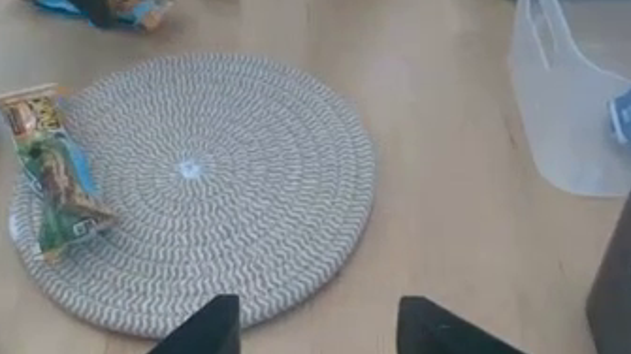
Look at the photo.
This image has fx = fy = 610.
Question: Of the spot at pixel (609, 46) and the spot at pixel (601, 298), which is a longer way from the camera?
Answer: the spot at pixel (609, 46)

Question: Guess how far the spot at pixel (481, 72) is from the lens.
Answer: 39.3 centimeters

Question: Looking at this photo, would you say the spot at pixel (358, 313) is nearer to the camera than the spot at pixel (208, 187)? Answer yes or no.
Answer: yes

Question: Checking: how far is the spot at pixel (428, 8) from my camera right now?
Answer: 44.0 centimeters

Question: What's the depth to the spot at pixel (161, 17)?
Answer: 42.8 centimeters

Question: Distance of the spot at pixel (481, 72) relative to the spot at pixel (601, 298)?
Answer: 17.5 centimeters

